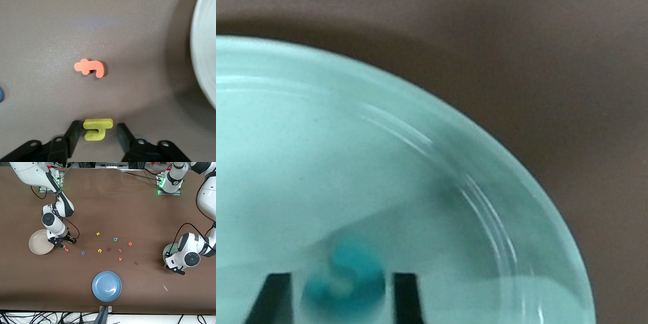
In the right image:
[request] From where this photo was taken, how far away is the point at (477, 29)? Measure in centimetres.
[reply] 14 centimetres
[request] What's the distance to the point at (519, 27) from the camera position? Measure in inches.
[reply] 6 inches
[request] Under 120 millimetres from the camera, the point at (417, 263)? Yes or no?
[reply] no
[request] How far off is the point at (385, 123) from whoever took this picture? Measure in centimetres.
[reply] 14 centimetres
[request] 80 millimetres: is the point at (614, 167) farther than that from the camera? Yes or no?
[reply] yes
